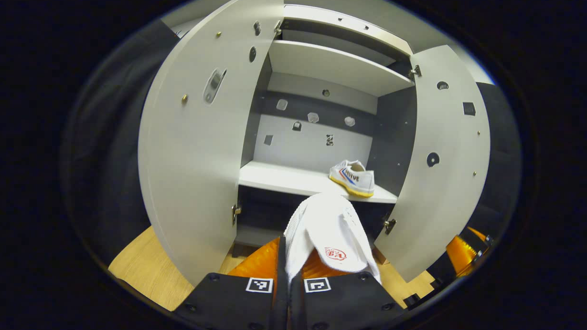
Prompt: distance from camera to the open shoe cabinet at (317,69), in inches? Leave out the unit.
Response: 19.7

